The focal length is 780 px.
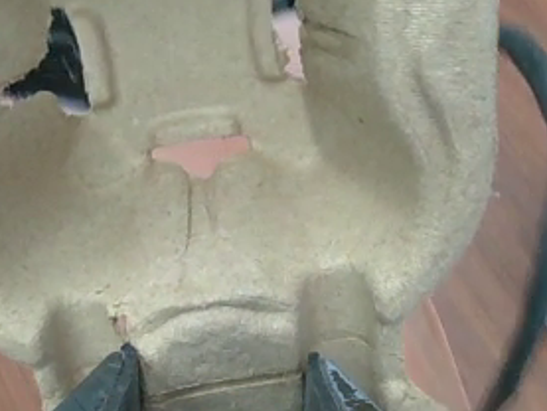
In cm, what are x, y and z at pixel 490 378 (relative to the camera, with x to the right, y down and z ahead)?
(12.7, 10.1, 45.4)

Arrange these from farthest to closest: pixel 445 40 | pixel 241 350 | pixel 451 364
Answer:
pixel 451 364, pixel 241 350, pixel 445 40

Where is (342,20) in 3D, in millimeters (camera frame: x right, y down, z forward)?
(11, -30, 131)

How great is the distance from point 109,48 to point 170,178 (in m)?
0.028

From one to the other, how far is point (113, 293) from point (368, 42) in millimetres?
66

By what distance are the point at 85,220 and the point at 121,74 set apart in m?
0.030

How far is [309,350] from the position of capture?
0.476 feet

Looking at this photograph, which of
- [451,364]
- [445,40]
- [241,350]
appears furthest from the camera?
[451,364]

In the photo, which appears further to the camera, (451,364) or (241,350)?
(451,364)

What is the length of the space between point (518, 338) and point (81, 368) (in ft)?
1.177

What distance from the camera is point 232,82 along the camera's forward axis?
0.527 feet

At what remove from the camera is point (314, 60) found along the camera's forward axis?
0.485ft

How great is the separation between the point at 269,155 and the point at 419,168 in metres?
0.039

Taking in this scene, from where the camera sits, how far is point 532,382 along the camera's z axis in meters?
0.451

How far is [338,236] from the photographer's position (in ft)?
0.478

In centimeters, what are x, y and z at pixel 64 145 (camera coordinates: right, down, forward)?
(-4.2, -1.2, 15.6)

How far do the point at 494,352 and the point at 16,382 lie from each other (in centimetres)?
30.1

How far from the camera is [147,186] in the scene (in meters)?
0.159

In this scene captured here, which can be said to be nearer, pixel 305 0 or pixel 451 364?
pixel 305 0

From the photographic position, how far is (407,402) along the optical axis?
0.150 m

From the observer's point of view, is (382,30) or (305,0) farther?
(305,0)

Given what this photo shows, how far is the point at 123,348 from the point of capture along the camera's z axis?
14.3 centimetres

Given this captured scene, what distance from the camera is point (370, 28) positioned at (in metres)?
0.121
